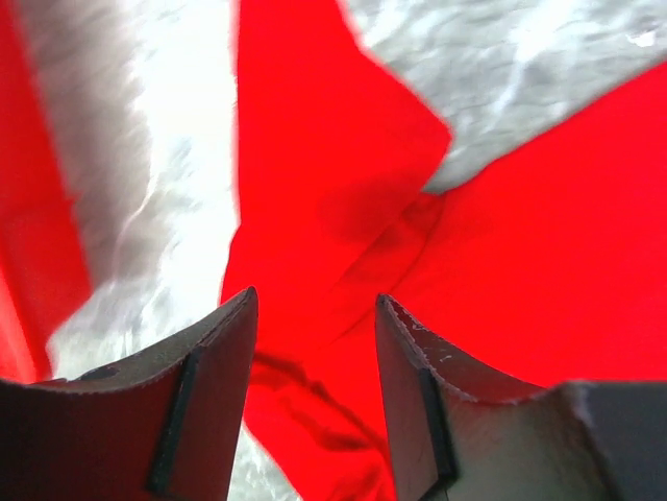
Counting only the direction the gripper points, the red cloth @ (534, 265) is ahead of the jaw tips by 2.2 inches.
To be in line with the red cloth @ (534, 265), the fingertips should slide 4.5 inches right.
